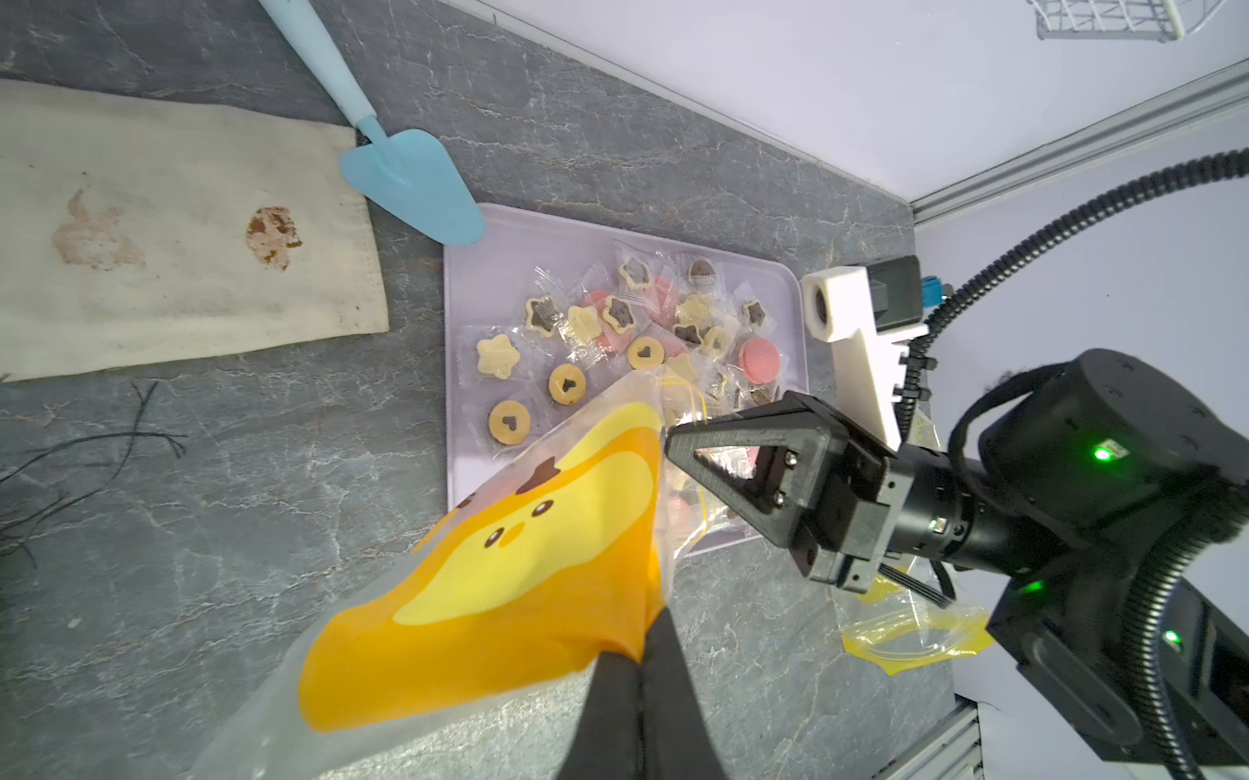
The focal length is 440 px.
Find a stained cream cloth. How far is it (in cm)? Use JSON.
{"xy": [170, 229], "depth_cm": 23.8}
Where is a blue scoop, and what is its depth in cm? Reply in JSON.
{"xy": [411, 183], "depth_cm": 30.4}
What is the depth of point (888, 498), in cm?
19.5
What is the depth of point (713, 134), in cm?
47.3
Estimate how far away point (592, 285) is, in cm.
37.0
